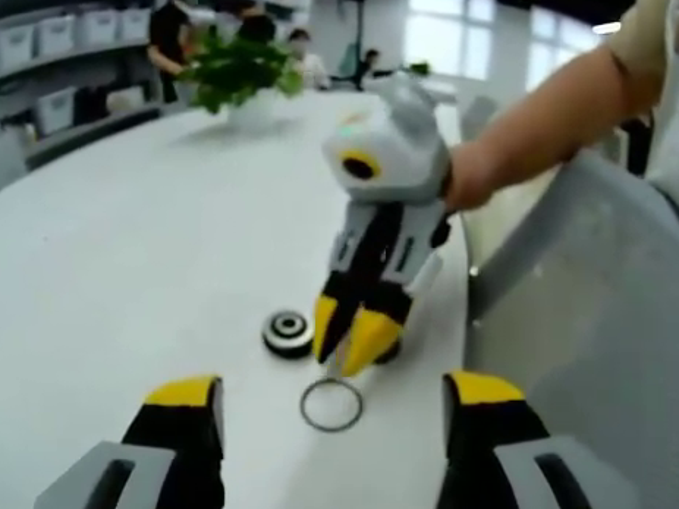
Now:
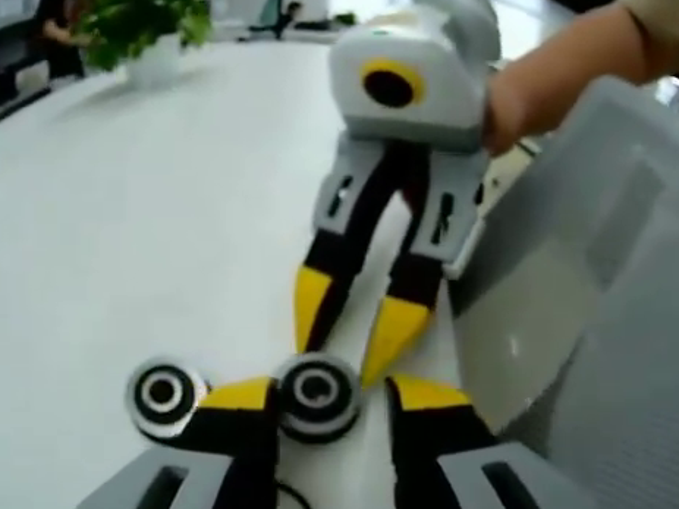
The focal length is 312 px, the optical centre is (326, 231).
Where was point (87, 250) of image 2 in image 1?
[223, 250]
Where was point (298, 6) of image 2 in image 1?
[375, 54]
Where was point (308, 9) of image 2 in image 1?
[385, 57]
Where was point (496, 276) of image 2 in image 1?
[502, 289]
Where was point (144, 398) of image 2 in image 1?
[277, 326]
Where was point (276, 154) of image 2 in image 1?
hidden
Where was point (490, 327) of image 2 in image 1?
[495, 324]
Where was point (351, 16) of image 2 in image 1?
[425, 66]
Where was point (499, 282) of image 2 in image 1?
[504, 293]
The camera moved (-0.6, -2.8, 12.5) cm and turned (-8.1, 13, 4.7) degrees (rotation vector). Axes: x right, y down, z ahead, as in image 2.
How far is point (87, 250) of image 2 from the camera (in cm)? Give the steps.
In image 1: (223, 250)
Lens distortion: too large to triangulate
Depth ≈ 19.9 cm
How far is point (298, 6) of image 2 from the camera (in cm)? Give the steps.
In image 1: (375, 54)
Lens distortion: too large to triangulate
Depth ≈ 352.7 cm
